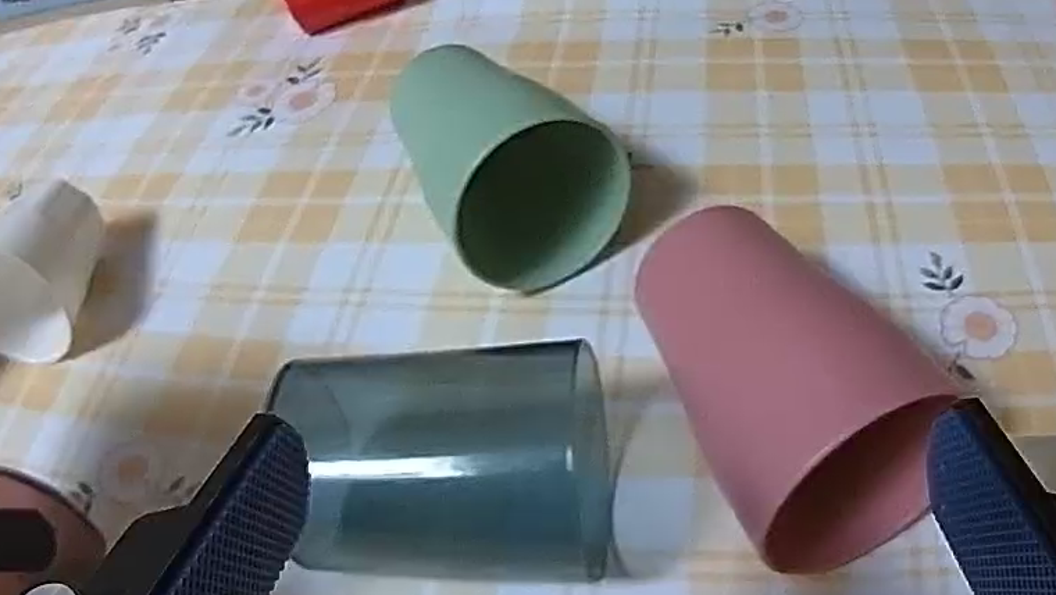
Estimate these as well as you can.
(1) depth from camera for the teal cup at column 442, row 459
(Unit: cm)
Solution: About 20.2cm.
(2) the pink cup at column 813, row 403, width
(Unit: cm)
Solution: About 5.9cm.
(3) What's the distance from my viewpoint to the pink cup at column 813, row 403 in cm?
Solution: About 19.7cm.
